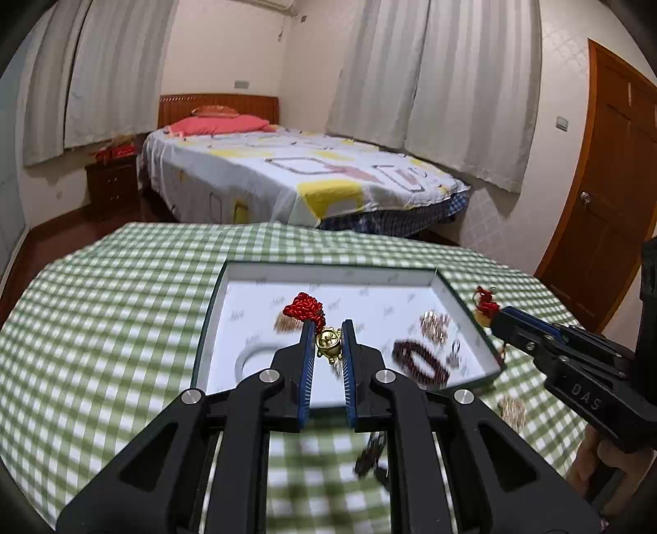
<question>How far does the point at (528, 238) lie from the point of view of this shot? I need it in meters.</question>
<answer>1.313 meters</answer>
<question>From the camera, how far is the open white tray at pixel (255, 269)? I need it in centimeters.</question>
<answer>34.3 centimeters</answer>
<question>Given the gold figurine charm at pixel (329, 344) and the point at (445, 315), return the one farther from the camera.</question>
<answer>the point at (445, 315)</answer>
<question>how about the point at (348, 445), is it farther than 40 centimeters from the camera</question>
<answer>no</answer>
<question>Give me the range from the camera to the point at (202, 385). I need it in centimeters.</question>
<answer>19.3 centimeters</answer>
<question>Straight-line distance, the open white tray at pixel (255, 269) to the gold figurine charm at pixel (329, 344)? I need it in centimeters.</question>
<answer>24.0 centimeters</answer>
